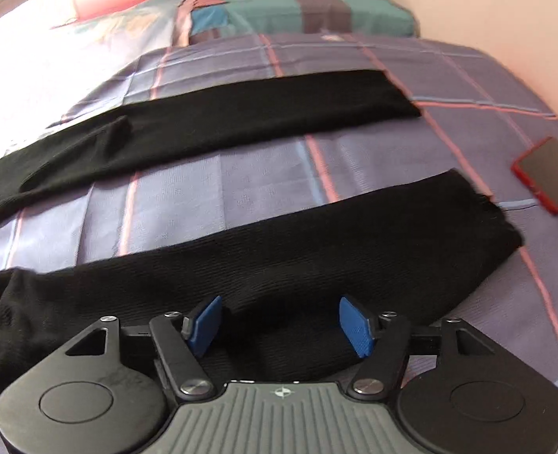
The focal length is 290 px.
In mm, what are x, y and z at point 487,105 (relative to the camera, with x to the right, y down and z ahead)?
(293, -172, 312)

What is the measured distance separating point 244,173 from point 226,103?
10.6 cm

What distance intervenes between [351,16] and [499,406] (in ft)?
3.276

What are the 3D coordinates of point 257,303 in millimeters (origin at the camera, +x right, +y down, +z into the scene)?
(-11, 41, 154)

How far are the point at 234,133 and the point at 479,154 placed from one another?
25.3 cm

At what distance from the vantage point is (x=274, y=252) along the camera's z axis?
0.182 m

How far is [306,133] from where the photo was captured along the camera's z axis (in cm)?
26.0

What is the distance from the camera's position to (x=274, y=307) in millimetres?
155

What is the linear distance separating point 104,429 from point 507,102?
1.754 feet

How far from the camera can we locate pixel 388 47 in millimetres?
395

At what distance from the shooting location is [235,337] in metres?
0.151

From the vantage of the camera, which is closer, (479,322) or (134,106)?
(479,322)

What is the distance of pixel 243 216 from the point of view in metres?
0.206

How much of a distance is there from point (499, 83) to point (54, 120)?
2.349ft

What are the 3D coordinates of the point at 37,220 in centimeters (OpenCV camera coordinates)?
(-23.4, -0.7, 21.5)

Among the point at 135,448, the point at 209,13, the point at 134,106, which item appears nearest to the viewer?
the point at 135,448

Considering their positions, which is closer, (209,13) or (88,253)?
(88,253)

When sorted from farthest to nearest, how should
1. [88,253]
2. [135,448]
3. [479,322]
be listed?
1. [88,253]
2. [479,322]
3. [135,448]

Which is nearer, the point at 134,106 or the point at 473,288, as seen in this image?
the point at 473,288

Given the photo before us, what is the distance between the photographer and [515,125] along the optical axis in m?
0.291

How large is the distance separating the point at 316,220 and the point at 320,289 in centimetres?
5.2

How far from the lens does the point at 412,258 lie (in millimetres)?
175

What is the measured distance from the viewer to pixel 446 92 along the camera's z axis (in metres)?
0.320
